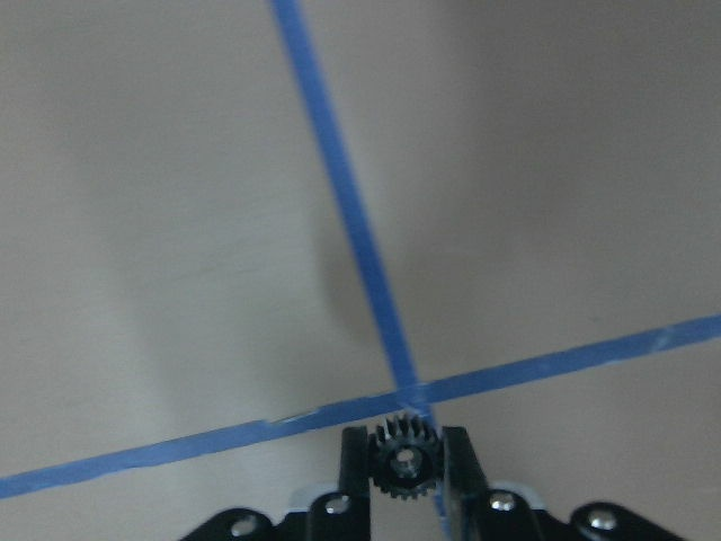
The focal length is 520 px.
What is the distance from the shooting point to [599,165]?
199 millimetres

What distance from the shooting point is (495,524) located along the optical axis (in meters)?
0.105

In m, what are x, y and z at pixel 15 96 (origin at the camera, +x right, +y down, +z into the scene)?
(-0.133, -0.067, 0.198)

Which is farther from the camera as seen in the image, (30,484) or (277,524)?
(30,484)

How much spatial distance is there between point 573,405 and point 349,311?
0.336 feet

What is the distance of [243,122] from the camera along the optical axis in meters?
0.199

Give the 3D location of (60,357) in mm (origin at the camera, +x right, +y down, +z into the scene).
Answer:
(-128, 36, 220)

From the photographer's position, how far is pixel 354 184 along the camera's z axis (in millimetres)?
203

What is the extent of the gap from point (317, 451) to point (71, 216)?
14.0cm

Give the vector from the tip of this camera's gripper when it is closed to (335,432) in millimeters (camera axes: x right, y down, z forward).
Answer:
(-25, 11, 64)

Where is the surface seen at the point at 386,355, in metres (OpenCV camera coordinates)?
(0.010, 0.034, 0.217)

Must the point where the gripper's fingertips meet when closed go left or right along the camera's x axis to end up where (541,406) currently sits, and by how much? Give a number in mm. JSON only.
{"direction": "right", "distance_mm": 63}

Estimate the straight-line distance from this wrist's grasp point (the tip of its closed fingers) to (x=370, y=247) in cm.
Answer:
8.3

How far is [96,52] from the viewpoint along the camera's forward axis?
7.65 inches

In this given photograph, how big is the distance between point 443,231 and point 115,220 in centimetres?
13.0

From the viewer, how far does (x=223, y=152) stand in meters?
0.201

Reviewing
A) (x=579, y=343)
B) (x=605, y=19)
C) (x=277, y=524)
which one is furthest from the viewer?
(x=579, y=343)

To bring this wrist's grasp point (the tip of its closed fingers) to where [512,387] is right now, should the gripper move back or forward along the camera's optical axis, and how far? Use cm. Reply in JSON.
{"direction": "forward", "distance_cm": 5.9}

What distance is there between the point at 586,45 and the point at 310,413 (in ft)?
0.590

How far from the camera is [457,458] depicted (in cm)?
13.4

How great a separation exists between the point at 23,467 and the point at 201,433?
0.083 m

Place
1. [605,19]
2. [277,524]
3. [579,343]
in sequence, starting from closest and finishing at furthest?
[277,524] → [605,19] → [579,343]

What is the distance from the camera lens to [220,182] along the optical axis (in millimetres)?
203

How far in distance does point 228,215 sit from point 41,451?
0.137 meters

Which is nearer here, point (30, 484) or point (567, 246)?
point (567, 246)

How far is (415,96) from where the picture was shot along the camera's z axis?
0.642 ft

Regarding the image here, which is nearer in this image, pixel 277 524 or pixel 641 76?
pixel 277 524
